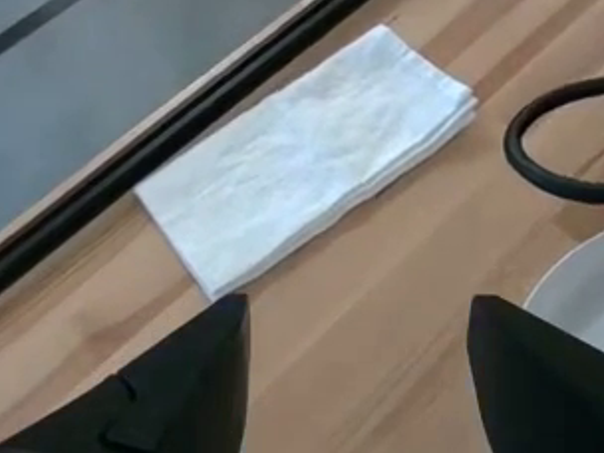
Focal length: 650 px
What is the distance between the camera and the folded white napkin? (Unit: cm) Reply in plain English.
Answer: From where the picture was taken, the folded white napkin is about 47.1 centimetres away.
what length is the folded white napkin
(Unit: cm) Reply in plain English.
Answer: The longest measurement of the folded white napkin is around 23.8 centimetres.
